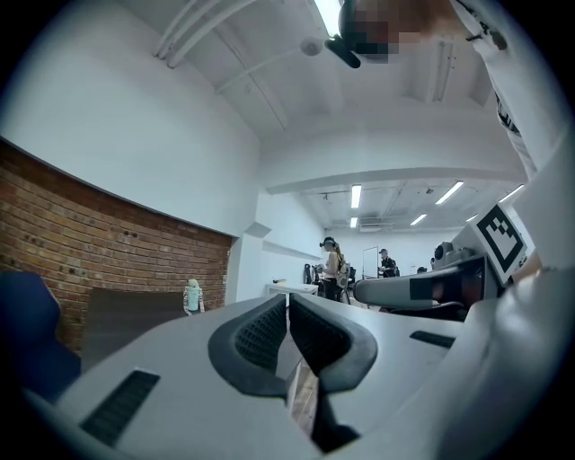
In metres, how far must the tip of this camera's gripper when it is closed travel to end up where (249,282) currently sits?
1.98

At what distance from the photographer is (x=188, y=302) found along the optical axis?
817mm

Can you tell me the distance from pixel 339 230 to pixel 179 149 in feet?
21.63

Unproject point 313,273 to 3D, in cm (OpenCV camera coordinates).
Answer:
(107.8, 187.0, 513.0)

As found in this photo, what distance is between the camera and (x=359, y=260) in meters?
5.68

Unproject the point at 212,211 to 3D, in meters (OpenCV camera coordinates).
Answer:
(-0.836, -0.165, 1.451)

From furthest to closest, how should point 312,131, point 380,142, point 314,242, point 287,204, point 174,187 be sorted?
point 314,242 > point 287,204 > point 312,131 > point 380,142 > point 174,187

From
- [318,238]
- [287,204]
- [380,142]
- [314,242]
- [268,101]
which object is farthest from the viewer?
[318,238]

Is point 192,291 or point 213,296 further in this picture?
point 213,296

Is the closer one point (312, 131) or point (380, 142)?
point (380, 142)

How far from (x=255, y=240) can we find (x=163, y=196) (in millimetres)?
1347

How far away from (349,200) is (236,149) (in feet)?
12.61

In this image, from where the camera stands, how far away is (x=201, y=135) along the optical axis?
1252 millimetres

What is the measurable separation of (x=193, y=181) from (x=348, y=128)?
2.12 m

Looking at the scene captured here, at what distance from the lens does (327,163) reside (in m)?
1.65

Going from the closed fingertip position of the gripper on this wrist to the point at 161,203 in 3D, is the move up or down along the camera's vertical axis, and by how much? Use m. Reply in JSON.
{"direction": "up", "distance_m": 0.250}

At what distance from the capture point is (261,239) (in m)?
2.19

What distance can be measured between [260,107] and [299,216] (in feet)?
9.52

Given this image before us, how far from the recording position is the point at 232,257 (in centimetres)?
180.0

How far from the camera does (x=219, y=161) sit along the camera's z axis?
152.1 cm

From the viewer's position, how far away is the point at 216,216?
151.0 centimetres

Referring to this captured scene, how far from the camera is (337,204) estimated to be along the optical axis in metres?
4.69

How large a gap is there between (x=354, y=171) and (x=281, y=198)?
6.077 feet

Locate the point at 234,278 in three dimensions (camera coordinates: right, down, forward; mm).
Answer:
(-690, 699, 1701)

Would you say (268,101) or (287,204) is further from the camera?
(287,204)

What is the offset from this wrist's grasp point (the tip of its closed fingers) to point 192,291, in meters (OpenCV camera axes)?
(-0.701, 0.438, 0.738)

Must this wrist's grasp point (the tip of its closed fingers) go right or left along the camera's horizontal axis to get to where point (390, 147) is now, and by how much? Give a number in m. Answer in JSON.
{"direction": "right", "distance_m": 1.284}
